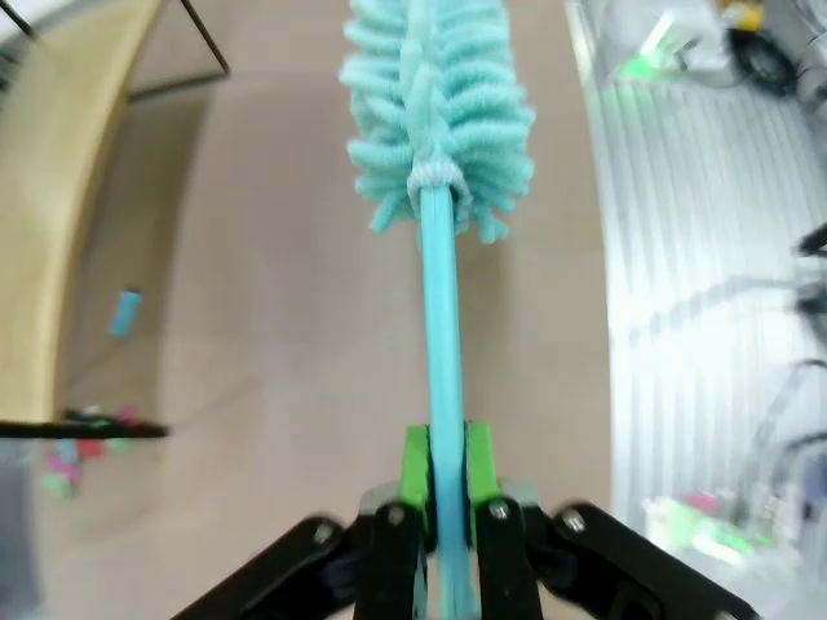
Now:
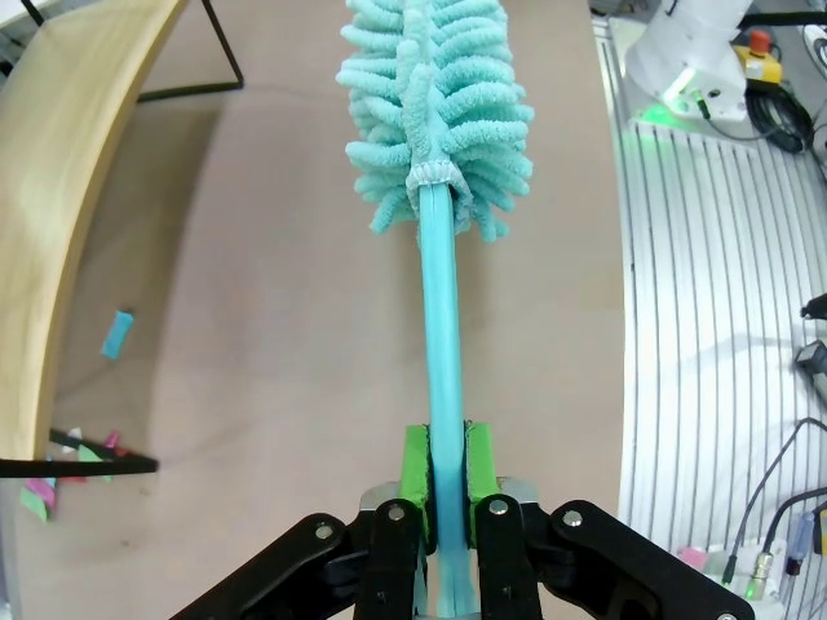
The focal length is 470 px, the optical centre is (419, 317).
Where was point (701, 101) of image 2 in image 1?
[677, 53]
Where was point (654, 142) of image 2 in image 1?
[634, 97]
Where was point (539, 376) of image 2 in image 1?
[522, 319]
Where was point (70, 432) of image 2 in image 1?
[85, 410]
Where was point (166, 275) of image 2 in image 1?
[166, 255]
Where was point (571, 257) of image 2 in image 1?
[547, 204]
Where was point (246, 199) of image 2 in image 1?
[236, 178]
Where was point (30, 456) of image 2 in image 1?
[44, 419]
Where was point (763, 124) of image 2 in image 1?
[742, 72]
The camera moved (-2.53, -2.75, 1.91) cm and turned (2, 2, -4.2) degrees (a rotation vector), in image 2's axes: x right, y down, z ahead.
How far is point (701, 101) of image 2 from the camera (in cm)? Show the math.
Match in image 1: (677, 53)
Lens distortion: too large to triangulate
Depth: about 55.8 cm
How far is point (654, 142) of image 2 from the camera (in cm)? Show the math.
Match in image 1: (634, 97)
Lens distortion: too large to triangulate
Depth: about 59.3 cm
